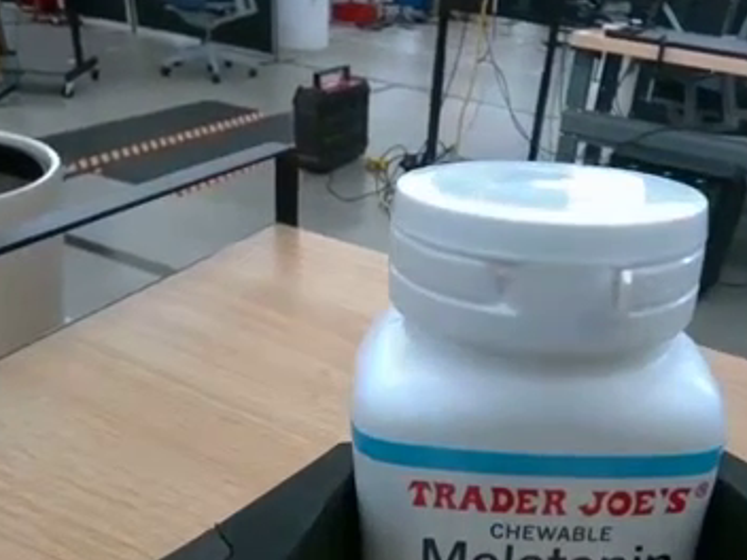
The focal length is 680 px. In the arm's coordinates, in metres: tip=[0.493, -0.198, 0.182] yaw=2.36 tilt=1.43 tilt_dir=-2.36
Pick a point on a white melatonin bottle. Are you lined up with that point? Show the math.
White melatonin bottle: at (535, 438)
Where the gripper would land if lowered straight down: (514, 473)
Gap right in the picture ≈ -0.001 m
Gap up in the picture ≈ -0.019 m (measured parallel to the ground, though from here the point appears above the landing spot)
Picture right, in the arm's axes = (cos(yaw), sin(yaw)) = (cos(2.36), sin(2.36)) = (-0.710, 0.704)
Picture up, in the arm's axes = (-sin(yaw), cos(yaw)) = (-0.704, -0.710)
Move = gap right × picture right + gap up × picture up = -0.001 × (-0.710, 0.704) + (-0.019) × (-0.704, -0.710) = (0.014, 0.013) m
Goal = tip + move = (0.493, -0.198) + (0.014, 0.013) = (0.507, -0.185) m
Distance to move = √(0.014² + 0.013²) = 0.019 m
Lined up (within 0.02 m)? 0.019 < 0.02, so yes
